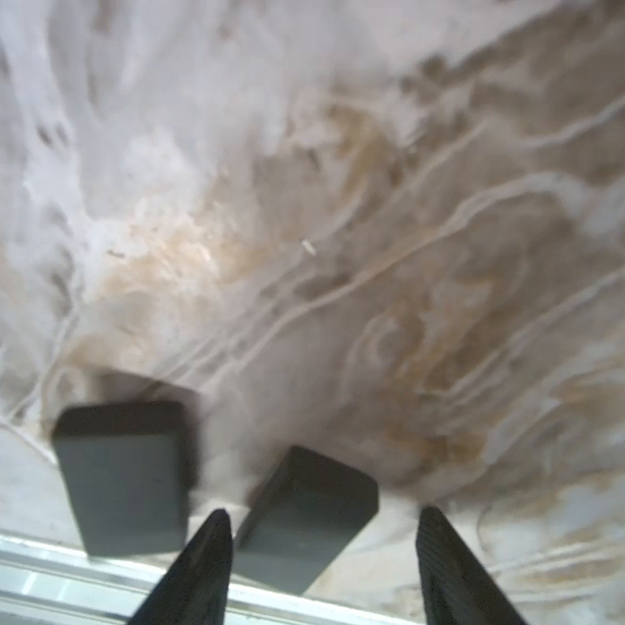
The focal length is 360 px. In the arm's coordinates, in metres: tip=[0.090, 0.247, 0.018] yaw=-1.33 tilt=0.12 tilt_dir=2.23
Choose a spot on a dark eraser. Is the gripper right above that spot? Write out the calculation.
Dark eraser: at (303, 521)
Going straight down, the gripper lands at: (328, 529)
Error right in the picture ≈ -0.006 m
Error up in the picture ≈ 0.007 m
Picture right, in the arm's axes = (cos(yaw), sin(yaw)) = (cos(-1.33), sin(-1.33)) = (0.238, -0.971)
Picture up, in the arm's axes = (-sin(yaw), cos(yaw)) = (0.971, 0.238)
Move = error right × picture right + error up × picture up = -0.006 × (0.238, -0.971) + 0.007 × (0.971, 0.238) = (0.005, 0.007) m
Target = tip + move = (0.090, 0.247) + (0.005, 0.007) = (0.095, 0.254) m
Length of the move = √(0.005² + 0.007²) = 0.009 m
Lined up (within 0.02 m)? 0.009 < 0.02, so yes
